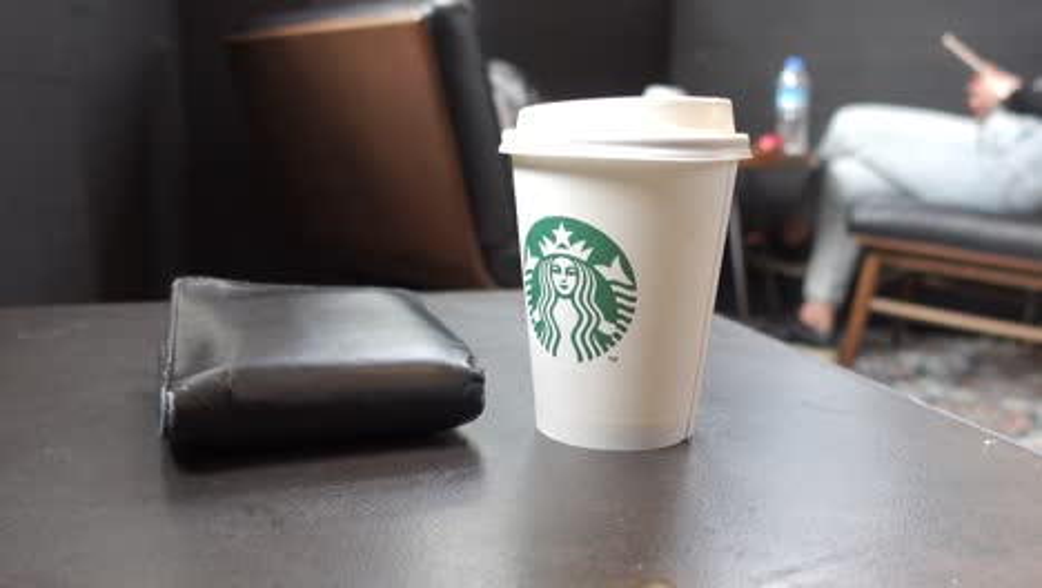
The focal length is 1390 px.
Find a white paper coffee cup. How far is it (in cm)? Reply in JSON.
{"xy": [622, 261], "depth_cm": 52.8}
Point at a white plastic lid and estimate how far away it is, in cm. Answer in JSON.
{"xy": [628, 130], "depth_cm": 51.4}
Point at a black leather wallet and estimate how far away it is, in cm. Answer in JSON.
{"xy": [308, 366], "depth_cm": 52.1}
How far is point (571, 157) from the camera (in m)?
0.519
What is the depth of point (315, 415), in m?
0.516
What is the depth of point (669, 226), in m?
0.527
